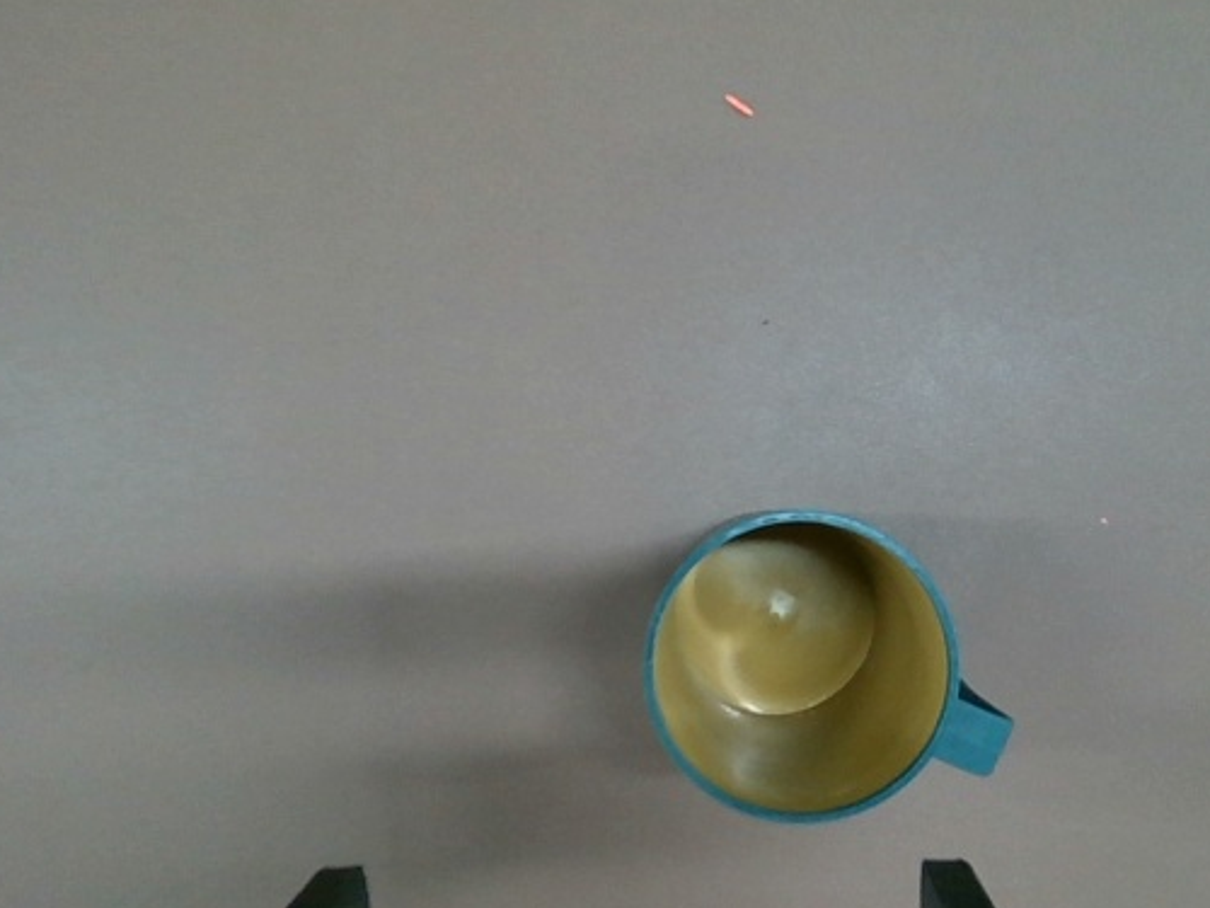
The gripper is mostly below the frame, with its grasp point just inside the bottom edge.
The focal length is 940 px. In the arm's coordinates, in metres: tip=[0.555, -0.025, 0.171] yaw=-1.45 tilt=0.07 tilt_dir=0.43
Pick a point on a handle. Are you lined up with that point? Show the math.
Handle: pixel (974, 734)
Going straight down, the gripper lands at: (671, 751)
Error right in the image ≈ 0.083 m
Error up in the image ≈ 0.000 m
Image right, in the arm's axes = (cos(yaw), sin(yaw)) = (cos(-1.45), sin(-1.45)) = (0.121, -0.993)
Image up, in the arm's axes = (-sin(yaw), cos(yaw)) = (0.993, 0.121)
Move = error right × image right + error up × image up = 0.083 × (0.121, -0.993) + 0.000 × (0.993, 0.121) = (0.010, -0.082) m
New position = tip + move = (0.555, -0.025) + (0.010, -0.082) = (0.565, -0.107) m
Length of the move = √(0.010² + (-0.082)²) = 0.083 m
Lined up (within 0.02 m)? 0.083 ≥ 0.02, so no
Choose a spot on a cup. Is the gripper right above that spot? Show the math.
Cup: pixel (802, 662)
Going straight down, the gripper lands at: (671, 751)
Error right in the image ≈ 0.042 m
Error up in the image ≈ 0.007 m
Image right, in the arm's axes = (cos(yaw), sin(yaw)) = (cos(-1.45), sin(-1.45)) = (0.121, -0.993)
Image up, in the arm's axes = (-sin(yaw), cos(yaw)) = (0.993, 0.121)
Move = error right × image right + error up × image up = 0.042 × (0.121, -0.993) + 0.007 × (0.993, 0.121) = (0.012, -0.041) m
New position = tip + move = (0.555, -0.025) + (0.012, -0.041) = (0.567, -0.066) m
Length of the move = √(0.012² + (-0.041)²) = 0.043 m
Lined up (within 0.02 m)? 0.043 ≥ 0.02, so no
